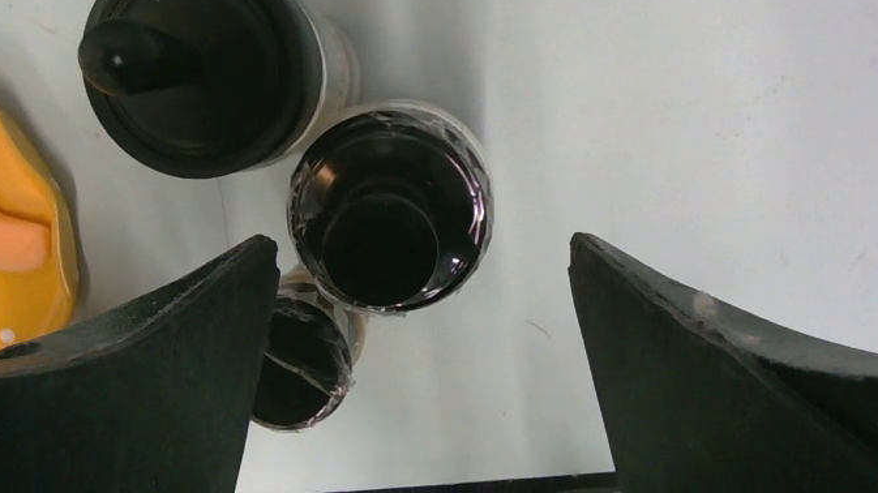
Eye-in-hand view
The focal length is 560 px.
### Going from the bottom of the image toward the top, which do you get to later: the small jar at [304, 363] or the black-capped shaker?
the black-capped shaker

### If the black-capped shaker were pushed farther away from the gripper in the camera view, which side of the gripper would it end up on, left or right?
left

### Which direction, left or right as seen in the image, should the black-capped shaker be nudged to get it closer to the black-lidded jar at [389, 209]?
right

### Pushing it away from the image centre, which direction does the small jar at [304, 363] go: right or left?
left

